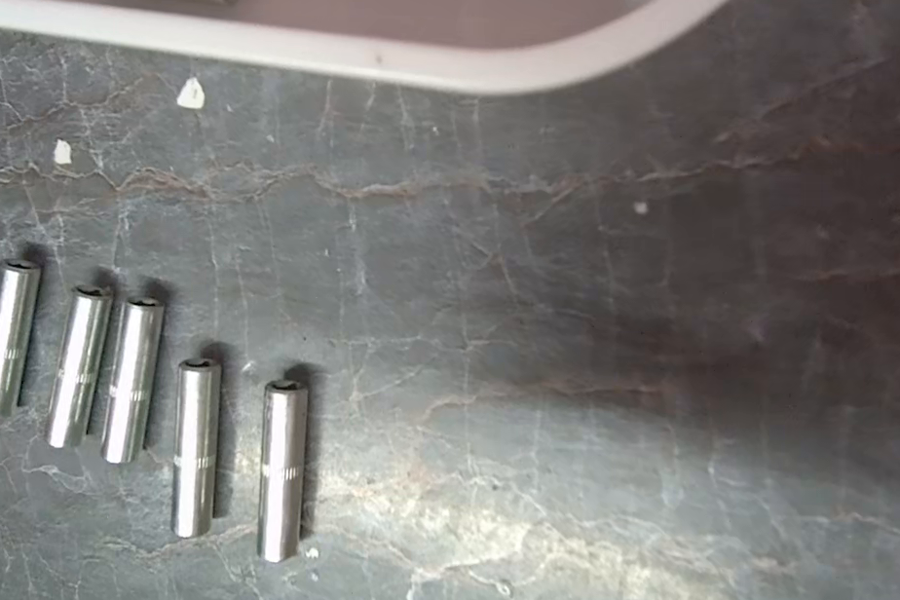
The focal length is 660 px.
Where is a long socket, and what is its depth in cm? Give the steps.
Pixel: (138, 338)
Edges: (120, 463), (143, 298)
Apparent size = √((143 - 120)² + (463 - 298)²) = 167 px
Real size ≈ 4.7 cm
Distance = focal length · real size / apparent size = 660 · 4.7 / 167 = 18.6 cm
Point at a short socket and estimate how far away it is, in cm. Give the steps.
Pixel: (281, 444)
Edges: (278, 561), (286, 380)
Apparent size = √((286 - 278)² + (561 - 380)²) = 181 px
Real size ≈ 4.8 cm
Distance = focal length · real size / apparent size = 660 · 4.8 / 181 = 17.5 cm
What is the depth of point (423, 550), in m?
0.181
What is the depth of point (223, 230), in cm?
19.1
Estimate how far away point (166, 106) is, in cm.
19.3
